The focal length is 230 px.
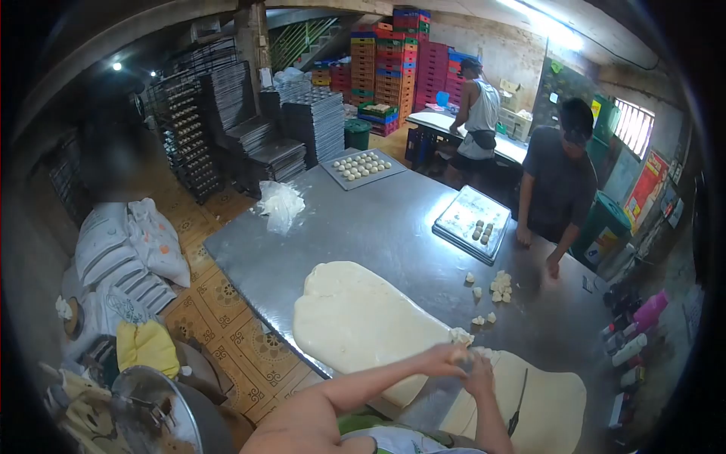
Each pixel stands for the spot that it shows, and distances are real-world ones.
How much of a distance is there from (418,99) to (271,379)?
4.544m

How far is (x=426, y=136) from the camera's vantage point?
2659 millimetres

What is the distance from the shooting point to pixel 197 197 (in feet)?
8.423

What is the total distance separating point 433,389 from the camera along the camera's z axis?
0.582 meters

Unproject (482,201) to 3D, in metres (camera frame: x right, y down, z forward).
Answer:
(0.744, -0.170, 1.220)

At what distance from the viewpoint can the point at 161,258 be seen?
1.403m

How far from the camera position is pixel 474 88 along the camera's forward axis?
1417 mm

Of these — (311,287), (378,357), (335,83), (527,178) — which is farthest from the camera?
(335,83)

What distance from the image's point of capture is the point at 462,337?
25.30 inches

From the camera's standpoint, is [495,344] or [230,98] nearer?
[495,344]

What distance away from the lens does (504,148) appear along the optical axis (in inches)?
72.00

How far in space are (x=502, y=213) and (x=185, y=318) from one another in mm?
2426

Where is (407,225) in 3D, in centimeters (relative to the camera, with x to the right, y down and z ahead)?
(24.4, -2.6, 108.4)

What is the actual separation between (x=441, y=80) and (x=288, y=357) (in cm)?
458.2

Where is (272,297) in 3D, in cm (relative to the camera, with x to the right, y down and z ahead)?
(-32.3, 25.7, 83.3)

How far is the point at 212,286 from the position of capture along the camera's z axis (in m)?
1.732

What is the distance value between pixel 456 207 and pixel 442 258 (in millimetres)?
359

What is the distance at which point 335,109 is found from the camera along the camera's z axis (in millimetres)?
2084

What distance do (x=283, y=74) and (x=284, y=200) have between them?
14.956 ft

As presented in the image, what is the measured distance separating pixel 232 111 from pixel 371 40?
109.33 inches

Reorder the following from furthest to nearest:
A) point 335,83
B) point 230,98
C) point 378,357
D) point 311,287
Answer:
point 335,83
point 230,98
point 311,287
point 378,357

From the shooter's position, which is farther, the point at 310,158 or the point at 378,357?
the point at 310,158

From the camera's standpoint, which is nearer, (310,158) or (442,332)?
(442,332)
